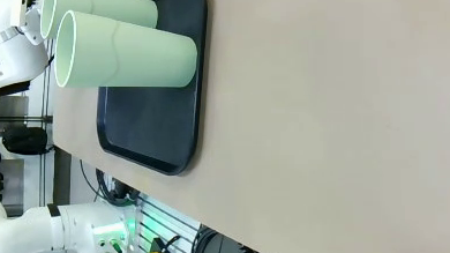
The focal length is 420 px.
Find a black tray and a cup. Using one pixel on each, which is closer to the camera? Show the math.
Black tray: pixel (148, 126), depth ≈ 61.3 cm
Cup: pixel (102, 51), depth ≈ 42.1 cm
Compare the depths: 42.1 < 61.3
Closer to the camera: cup
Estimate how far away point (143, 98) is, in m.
0.627
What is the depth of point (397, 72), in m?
0.290
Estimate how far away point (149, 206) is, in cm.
92.7
